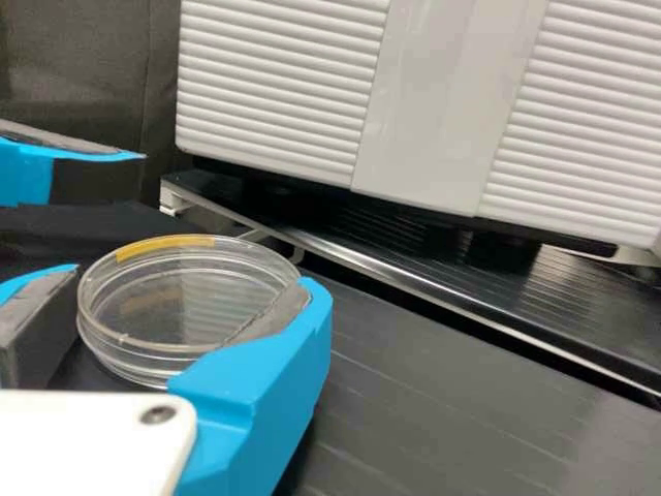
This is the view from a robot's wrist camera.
> Say the depth of the spot at x=395, y=472. Use cm. Round it. Answer in a sentence.
It's roughly 11 cm from the lens.
> the depth at the spot at x=1, y=271 (cm)? Round it. Tell me briefly.
16 cm, roughly.
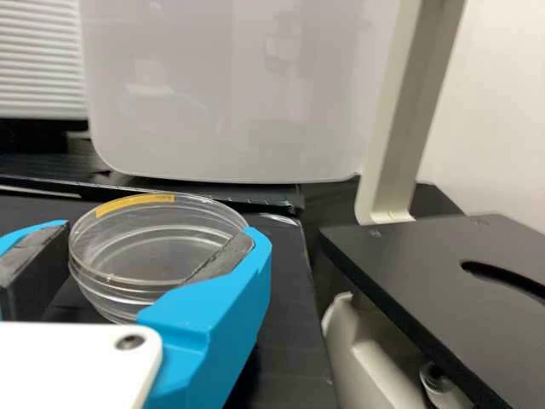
> Say the depth of the spot at x=378, y=169. Use cm. Round it. Answer in a sentence.
It's roughly 30 cm from the lens.
> the depth at the spot at x=134, y=123 (cm)? Round it. Tell me briefly.
33 cm, roughly.
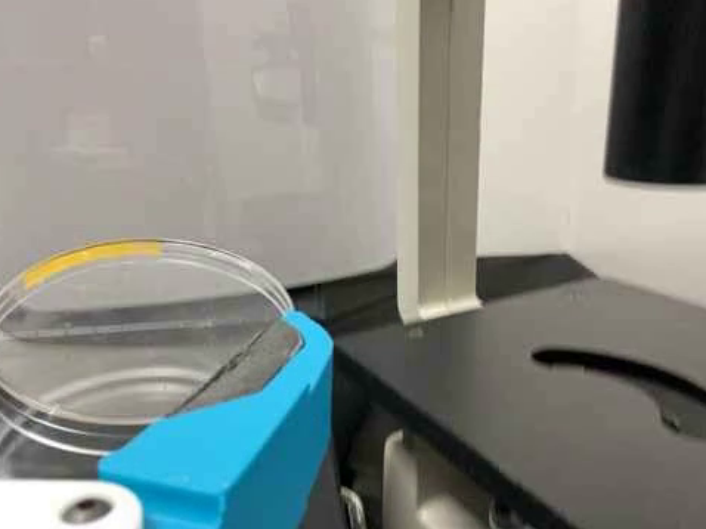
> Say the depth of the spot at x=504, y=70. Use cm. Round it. Answer in a sentence.
It's roughly 101 cm from the lens.
> the depth at the spot at x=684, y=405 (cm)? Round it. Tell me briefly.
24 cm, roughly.
